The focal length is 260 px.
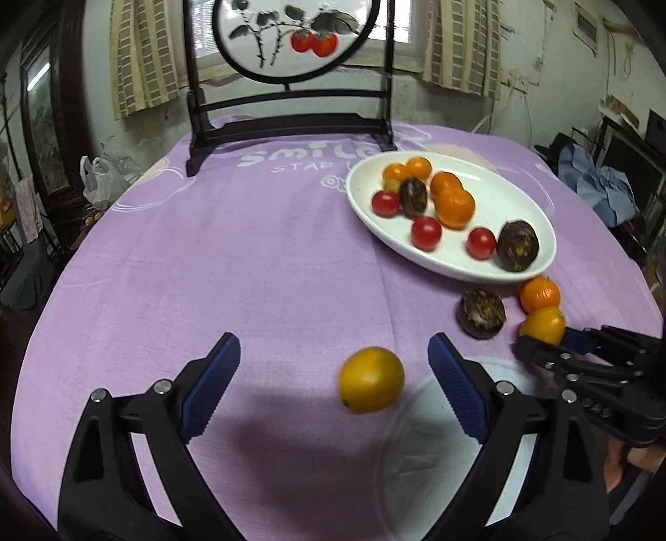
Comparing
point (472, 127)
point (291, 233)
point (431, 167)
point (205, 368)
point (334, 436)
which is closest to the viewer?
point (205, 368)

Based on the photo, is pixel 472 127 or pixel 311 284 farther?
pixel 472 127

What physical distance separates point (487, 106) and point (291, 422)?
130.5cm

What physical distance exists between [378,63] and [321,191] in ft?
2.88

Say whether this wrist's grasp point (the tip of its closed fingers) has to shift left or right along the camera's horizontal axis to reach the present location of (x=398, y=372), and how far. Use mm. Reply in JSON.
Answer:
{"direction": "right", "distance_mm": 37}

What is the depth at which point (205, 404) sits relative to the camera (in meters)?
0.07

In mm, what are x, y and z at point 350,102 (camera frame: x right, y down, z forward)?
(72, -665, 901)

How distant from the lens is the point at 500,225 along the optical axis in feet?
0.87

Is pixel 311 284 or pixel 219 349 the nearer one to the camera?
pixel 219 349

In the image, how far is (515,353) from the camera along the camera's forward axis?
0.518ft

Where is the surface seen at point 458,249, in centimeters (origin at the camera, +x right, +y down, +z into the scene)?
(12.5, -1.5, 23.3)

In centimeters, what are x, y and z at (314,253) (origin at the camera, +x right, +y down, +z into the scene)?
(-1.7, -1.1, 23.1)

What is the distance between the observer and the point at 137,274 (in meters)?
0.21

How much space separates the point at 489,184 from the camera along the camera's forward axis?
311mm

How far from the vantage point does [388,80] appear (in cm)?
33.7

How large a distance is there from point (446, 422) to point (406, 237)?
0.17m

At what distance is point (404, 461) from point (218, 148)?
561mm

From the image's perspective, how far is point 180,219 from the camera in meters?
0.27

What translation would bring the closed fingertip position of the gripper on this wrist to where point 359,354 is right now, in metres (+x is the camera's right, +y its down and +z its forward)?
(0.015, 0.016, 0.008)

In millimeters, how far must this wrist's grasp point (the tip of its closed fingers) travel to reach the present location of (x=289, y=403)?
60

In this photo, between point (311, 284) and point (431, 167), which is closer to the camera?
point (311, 284)

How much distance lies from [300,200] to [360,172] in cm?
8.1

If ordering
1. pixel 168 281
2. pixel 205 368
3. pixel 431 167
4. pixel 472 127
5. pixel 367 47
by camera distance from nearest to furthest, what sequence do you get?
pixel 205 368
pixel 168 281
pixel 431 167
pixel 367 47
pixel 472 127

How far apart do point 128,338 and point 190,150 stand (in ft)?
1.12

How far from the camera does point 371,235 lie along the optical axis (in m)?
0.25

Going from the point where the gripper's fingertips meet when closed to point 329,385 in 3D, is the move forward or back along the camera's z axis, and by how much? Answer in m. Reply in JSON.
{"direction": "forward", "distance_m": 0.021}

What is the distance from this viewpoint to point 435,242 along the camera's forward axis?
22.0 cm
